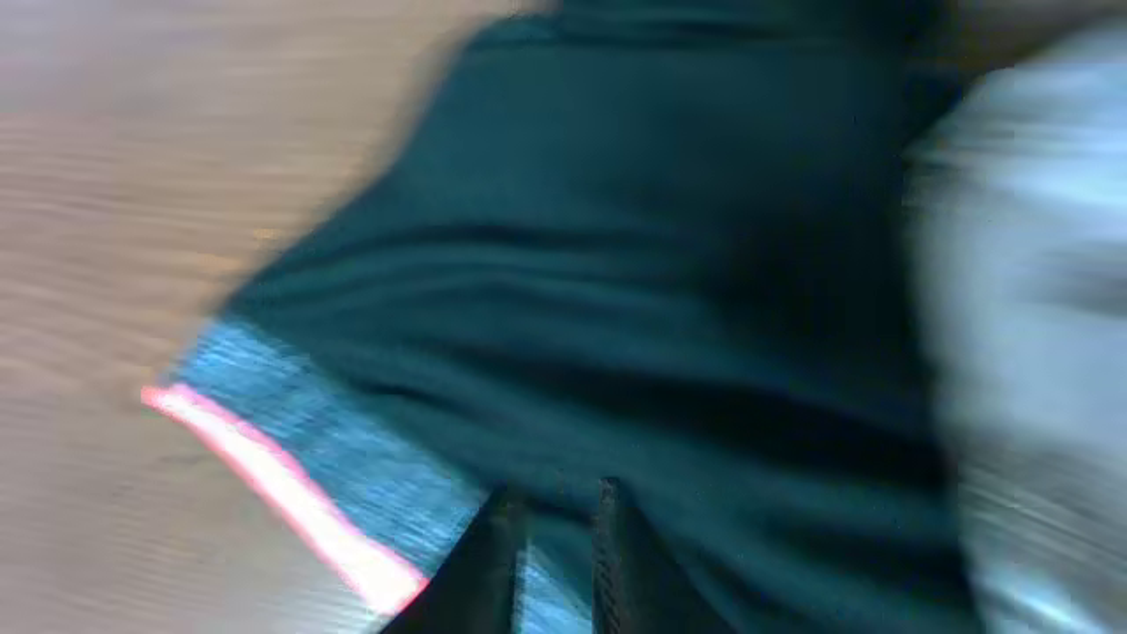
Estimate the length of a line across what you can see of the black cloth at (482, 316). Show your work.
Actual size ≈ 25.8 cm
Opposite edges: (238, 316), (911, 316)
Apparent size = 911 − 238 = 673 px
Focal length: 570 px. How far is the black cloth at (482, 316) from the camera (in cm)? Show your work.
Distance from the camera = focal length × actual size / apparent size = 570 × 25.8 / 673 = 21.9 cm
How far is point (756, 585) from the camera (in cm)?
18.9
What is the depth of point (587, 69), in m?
0.223
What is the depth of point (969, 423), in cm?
18.1
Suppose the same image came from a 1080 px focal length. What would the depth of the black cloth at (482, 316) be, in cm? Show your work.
Distance from the camera = focal length × actual size / apparent size = 1080 × 25.8 / 673 = 41.4 cm
